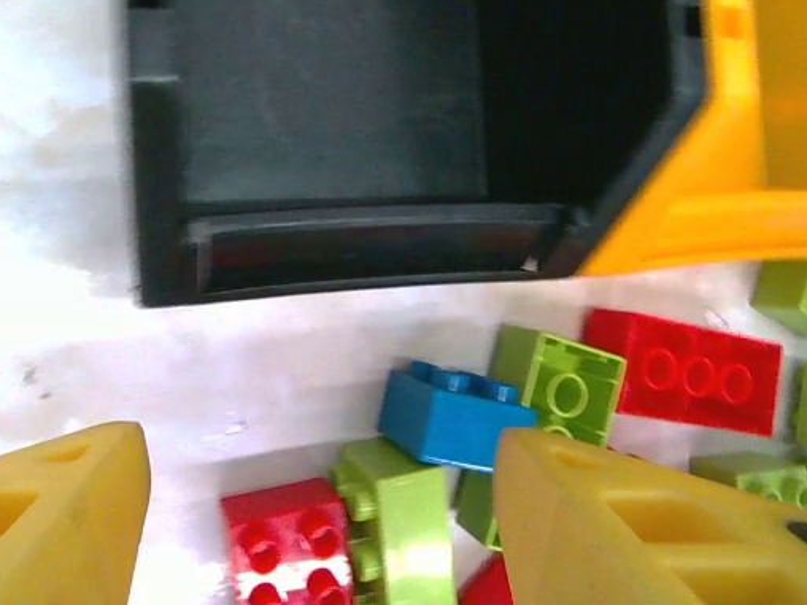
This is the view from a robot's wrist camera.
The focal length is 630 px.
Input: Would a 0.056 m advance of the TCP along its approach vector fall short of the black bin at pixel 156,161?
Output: No
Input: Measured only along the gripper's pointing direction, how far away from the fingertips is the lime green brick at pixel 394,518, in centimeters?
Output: Roughly 4.2 cm ahead of the tips.
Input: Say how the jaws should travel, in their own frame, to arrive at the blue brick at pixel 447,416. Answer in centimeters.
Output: Measured from the fingertips in the gripper frame, the blue brick at pixel 447,416 lies 3.3 cm right, 4.5 cm down and 5.7 cm forward.
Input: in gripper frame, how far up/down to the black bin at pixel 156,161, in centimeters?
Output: For the arm to point straight at the black bin at pixel 156,161, its up/down shift in the end effector's frame is 3.3 cm up.
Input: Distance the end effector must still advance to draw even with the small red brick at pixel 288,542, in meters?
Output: Around 0.042 m forward.
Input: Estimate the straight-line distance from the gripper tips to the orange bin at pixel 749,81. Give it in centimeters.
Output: Roughly 12.1 cm.
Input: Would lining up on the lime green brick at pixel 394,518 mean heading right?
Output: Yes
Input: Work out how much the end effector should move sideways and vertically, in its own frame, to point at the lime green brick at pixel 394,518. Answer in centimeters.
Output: The gripper should go 1.9 cm right and 6.5 cm down.
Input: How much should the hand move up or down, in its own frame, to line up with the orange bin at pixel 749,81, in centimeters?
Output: The TCP, moving up or down in the gripper's own frame to center on the orange bin at pixel 749,81, needs to go 4.2 cm up.
